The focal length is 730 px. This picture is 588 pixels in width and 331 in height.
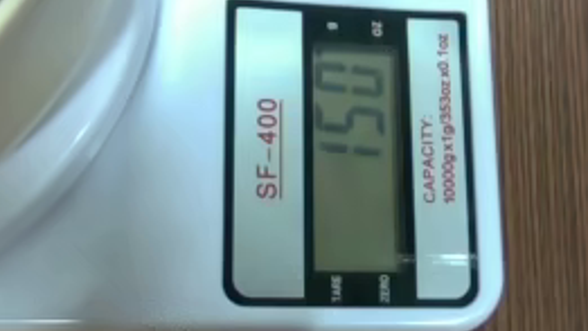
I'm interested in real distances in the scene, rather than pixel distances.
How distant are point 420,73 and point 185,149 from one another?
0.056 meters

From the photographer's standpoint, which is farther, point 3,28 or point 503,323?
point 503,323

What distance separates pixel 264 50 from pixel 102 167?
4.4 cm

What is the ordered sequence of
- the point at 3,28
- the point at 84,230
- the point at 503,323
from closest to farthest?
the point at 3,28, the point at 84,230, the point at 503,323

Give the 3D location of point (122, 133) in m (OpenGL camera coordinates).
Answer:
(-0.037, 0.007, -0.155)

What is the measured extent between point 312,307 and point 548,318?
6.2cm

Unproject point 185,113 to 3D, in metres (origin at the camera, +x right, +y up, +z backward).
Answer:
(-0.023, 0.011, -0.158)

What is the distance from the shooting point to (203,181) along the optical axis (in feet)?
0.509

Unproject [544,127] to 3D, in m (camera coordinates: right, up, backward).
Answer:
(0.063, 0.009, -0.186)

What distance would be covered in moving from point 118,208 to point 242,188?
2.6cm

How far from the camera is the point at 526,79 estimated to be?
0.617ft

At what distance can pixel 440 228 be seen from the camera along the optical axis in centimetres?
16.1

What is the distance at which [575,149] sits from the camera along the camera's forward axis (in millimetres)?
185

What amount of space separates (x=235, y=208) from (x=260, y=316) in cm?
2.3

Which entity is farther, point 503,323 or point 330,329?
point 503,323

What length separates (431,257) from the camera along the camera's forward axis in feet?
0.522

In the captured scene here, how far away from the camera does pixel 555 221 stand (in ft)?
0.593

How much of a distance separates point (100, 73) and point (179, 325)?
53 millimetres

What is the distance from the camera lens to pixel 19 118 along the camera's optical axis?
9.4cm

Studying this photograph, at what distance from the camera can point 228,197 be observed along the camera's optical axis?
15.5 centimetres

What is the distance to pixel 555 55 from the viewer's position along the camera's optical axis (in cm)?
19.0

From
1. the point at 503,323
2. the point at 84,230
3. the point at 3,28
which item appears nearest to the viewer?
the point at 3,28
